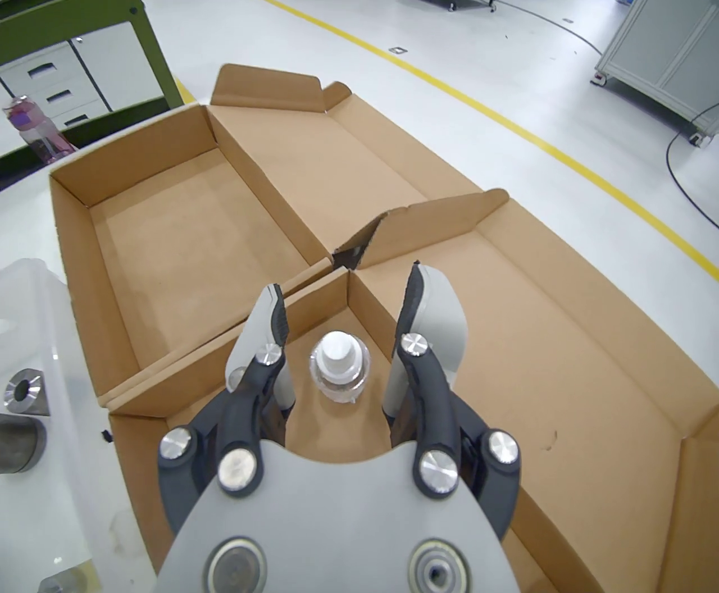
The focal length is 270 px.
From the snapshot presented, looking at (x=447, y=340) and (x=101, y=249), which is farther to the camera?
(x=101, y=249)

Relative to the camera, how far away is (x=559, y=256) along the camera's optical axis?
0.990ft

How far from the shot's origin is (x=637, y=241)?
3.692 ft

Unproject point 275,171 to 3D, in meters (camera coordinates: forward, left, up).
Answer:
(0.295, 0.081, 0.127)

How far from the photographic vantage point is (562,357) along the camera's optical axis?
237 millimetres

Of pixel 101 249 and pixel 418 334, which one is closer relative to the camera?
pixel 418 334

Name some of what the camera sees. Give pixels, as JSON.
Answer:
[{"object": "clear plastic bin", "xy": [35, 281]}]

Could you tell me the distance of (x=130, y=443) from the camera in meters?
0.19

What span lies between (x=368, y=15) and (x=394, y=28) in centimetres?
39.5

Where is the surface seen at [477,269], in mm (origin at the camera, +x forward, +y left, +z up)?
(282, -137, 18)

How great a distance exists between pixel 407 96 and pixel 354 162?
1649 millimetres

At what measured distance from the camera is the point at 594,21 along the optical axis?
2.71 meters

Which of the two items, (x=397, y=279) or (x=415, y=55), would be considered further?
(x=415, y=55)

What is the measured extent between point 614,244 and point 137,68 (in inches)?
94.48

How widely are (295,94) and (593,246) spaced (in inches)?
53.38

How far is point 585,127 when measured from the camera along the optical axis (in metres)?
1.53

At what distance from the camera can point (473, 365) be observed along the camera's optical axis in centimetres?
20.4

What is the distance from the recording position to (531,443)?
6.95 inches
